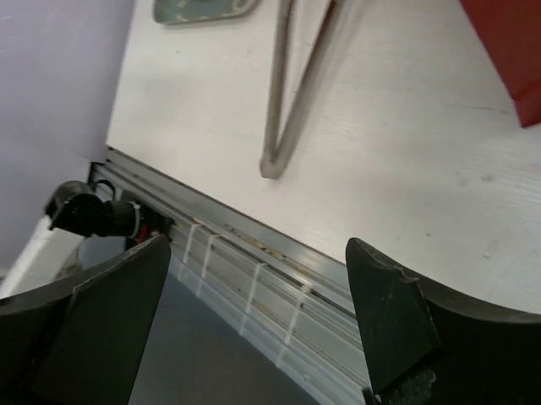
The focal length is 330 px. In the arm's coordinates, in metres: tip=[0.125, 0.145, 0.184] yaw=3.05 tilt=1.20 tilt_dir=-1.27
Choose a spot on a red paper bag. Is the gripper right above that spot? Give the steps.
Red paper bag: pixel (508, 24)
Spot straight below the gripper: (407, 251)
Gap right in the picture ≈ 0.091 m
Gap up in the picture ≈ 0.107 m
Picture right, in the arm's axes = (cos(yaw), sin(yaw)) = (cos(3.05), sin(3.05)) = (-0.996, 0.091)
Picture up, in the arm's axes = (-sin(yaw), cos(yaw)) = (-0.091, -0.996)
Move = gap right · picture right + gap up · picture up = 0.091 · (-0.996, 0.091) + 0.107 · (-0.091, -0.996) = (-0.100, -0.098) m
Goal = tip + move = (0.125, 0.145) + (-0.100, -0.098) = (0.025, 0.047) m
Length of the move = √((-0.100)² + (-0.098)²) = 0.140 m
Lined up (within 0.02 m)? 0.140 ≥ 0.02, so no
